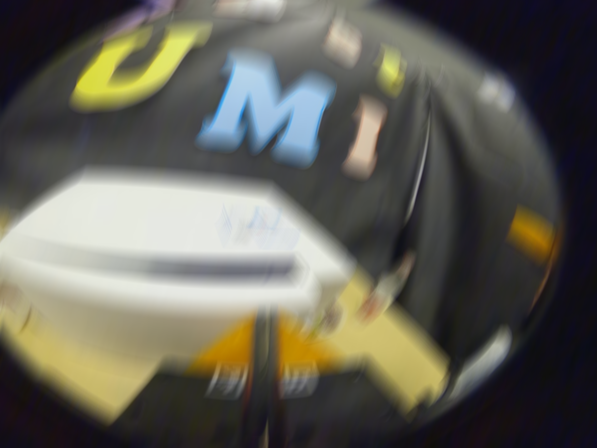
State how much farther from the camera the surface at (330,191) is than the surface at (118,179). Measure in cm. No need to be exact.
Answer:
46 cm.
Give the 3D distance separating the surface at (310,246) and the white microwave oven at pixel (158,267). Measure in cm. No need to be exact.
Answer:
17 cm.
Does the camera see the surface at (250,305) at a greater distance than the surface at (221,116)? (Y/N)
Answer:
N.
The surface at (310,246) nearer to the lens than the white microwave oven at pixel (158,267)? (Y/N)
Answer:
N.
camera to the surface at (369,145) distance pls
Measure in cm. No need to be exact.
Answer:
69 cm.
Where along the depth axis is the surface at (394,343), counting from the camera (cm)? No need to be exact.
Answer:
43 cm.
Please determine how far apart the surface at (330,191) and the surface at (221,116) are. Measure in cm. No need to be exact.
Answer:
45 cm.
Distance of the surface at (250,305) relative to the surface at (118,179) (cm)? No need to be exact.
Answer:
33 cm.
